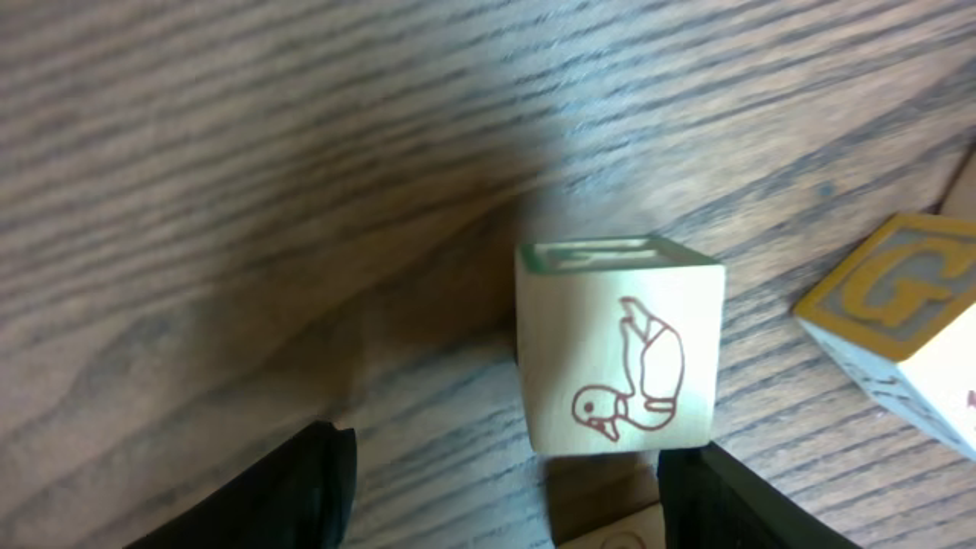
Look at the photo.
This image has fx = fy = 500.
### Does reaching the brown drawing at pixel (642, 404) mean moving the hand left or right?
right

